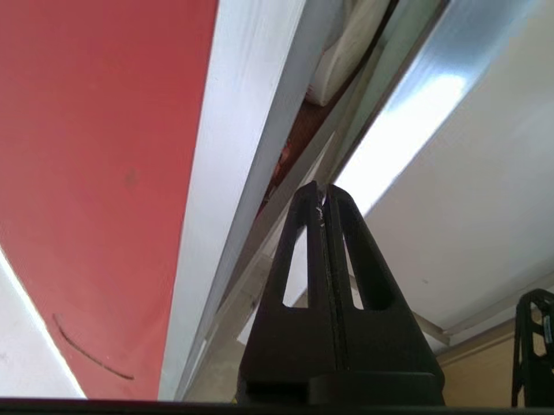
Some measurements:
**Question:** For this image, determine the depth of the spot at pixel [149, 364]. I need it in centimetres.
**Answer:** 34.4cm

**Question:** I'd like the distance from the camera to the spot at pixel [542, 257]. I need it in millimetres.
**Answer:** 889mm

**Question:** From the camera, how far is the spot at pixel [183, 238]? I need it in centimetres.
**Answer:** 18.0cm

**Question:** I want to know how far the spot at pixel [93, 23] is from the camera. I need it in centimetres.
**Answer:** 12.0cm

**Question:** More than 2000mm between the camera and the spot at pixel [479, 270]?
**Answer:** no

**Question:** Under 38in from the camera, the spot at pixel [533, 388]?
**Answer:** yes

